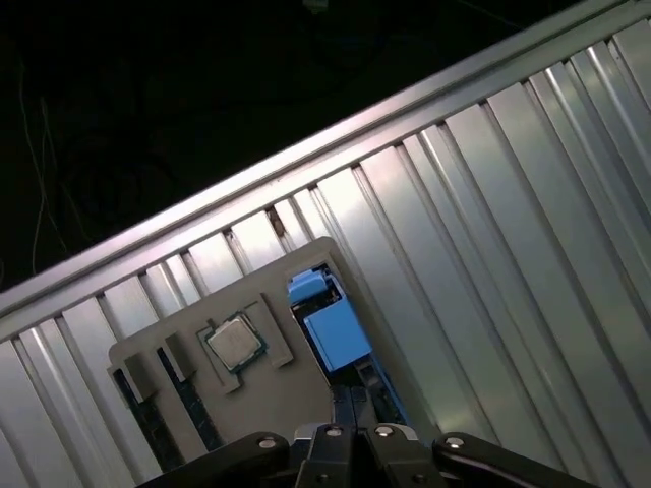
Please tell me the depth of the spot at pixel (x=406, y=334) as seen from the camera. Roughly is fine. Answer: Around 33 cm.
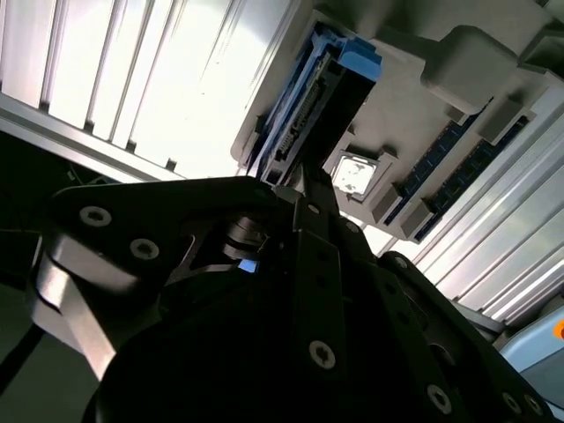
Please tell me the depth of the spot at pixel (x=487, y=305) as seen from the camera. Roughly is fine. Answer: Around 42 cm.
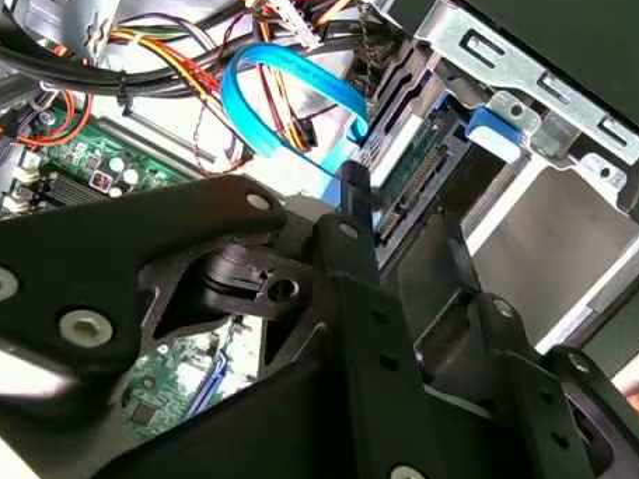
Please tell me the depth of the spot at pixel (x=216, y=49) as seen from the camera. Roughly is fine. Answer: Around 25 cm.
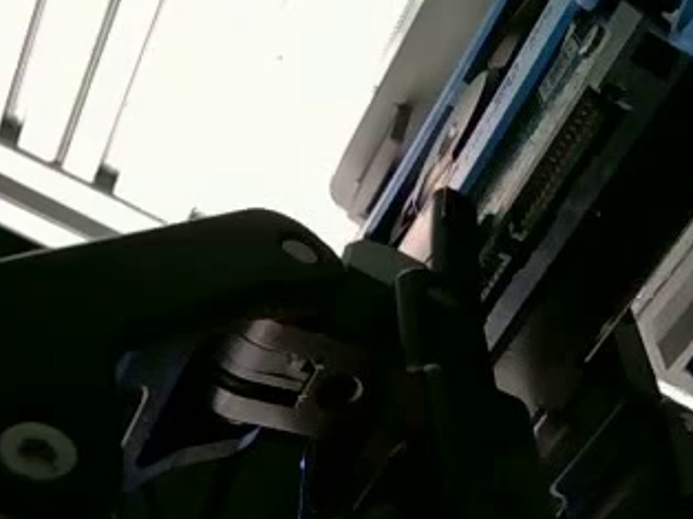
Please tell me the depth of the spot at pixel (x=230, y=168) as seen from the camera. Roughly is fine. Answer: Around 35 cm.
